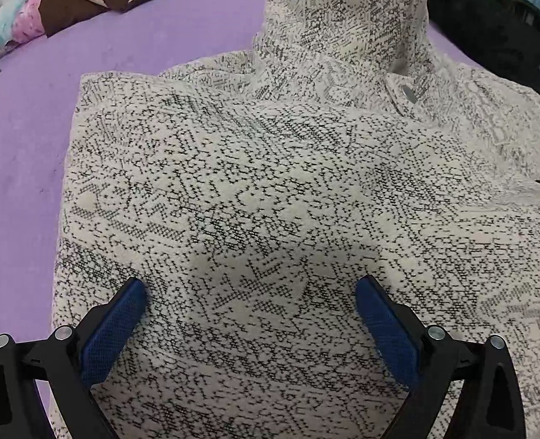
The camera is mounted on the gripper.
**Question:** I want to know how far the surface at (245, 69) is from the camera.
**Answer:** 18cm

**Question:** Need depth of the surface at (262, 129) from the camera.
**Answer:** 12cm

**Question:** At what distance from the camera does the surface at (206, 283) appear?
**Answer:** 11cm

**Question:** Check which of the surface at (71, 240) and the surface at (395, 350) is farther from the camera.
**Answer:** The surface at (71, 240)

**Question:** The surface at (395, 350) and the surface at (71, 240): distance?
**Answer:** 15cm

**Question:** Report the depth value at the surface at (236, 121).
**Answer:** 13cm

